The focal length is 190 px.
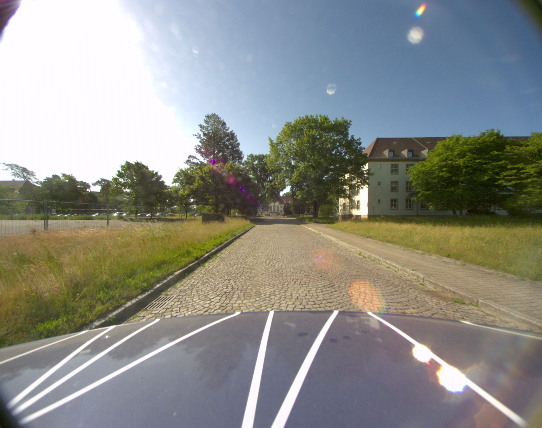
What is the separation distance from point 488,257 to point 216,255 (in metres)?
8.86

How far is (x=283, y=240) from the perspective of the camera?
1127 cm

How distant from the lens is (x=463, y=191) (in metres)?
25.0

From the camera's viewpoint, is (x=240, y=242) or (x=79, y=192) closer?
(x=240, y=242)

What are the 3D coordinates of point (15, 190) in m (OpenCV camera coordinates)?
(-76.08, -7.70, 56.53)

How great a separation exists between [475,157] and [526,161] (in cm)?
813

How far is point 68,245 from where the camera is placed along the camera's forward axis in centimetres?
618

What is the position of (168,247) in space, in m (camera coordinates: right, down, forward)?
(-3.86, 1.17, 7.12)

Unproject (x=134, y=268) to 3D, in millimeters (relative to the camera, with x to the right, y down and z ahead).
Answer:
(-3158, 1189, 4374)

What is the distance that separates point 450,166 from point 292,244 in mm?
36461

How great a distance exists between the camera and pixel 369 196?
37686mm

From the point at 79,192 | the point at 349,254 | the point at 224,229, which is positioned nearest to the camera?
the point at 349,254

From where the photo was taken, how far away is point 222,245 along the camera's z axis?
9445 mm

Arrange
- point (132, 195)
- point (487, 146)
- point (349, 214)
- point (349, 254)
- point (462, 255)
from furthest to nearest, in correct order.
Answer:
point (349, 214) > point (132, 195) > point (487, 146) > point (349, 254) > point (462, 255)

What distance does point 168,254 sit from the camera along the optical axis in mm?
6267

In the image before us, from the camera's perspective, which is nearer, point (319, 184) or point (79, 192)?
point (319, 184)

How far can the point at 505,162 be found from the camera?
2284 centimetres

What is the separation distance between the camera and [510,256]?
529 centimetres

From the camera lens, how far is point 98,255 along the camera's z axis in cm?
502

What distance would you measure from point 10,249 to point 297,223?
25649 mm

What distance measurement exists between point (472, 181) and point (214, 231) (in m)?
35.2

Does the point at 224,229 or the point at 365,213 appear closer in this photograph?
the point at 224,229

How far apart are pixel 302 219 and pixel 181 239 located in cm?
2922
